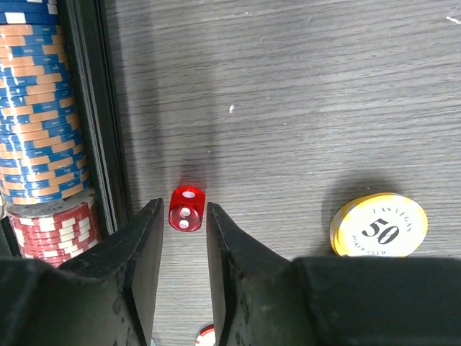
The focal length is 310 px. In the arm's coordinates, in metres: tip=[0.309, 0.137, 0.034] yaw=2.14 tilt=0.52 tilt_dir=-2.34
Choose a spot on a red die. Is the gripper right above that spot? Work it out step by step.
Red die: at (186, 207)
Going straight down, the gripper lands at: (182, 209)
Gap right in the image ≈ 0.001 m
Gap up in the image ≈ 0.000 m
Image right, in the arm's axes = (cos(yaw), sin(yaw)) = (cos(2.14), sin(2.14)) = (-0.539, 0.842)
Image up, in the arm's axes = (-sin(yaw), cos(yaw)) = (-0.842, -0.539)
Move = gap right × image right + gap up × image up = 0.001 × (-0.539, 0.842) + 0.000 × (-0.842, -0.539) = (-0.001, 0.001) m
New position = tip + move = (0.309, 0.137) + (-0.001, 0.001) = (0.308, 0.138) m
Distance to move = √((-0.001)² + 0.001²) = 0.001 m
Lined up (within 0.02 m)? 0.001 < 0.02, so yes
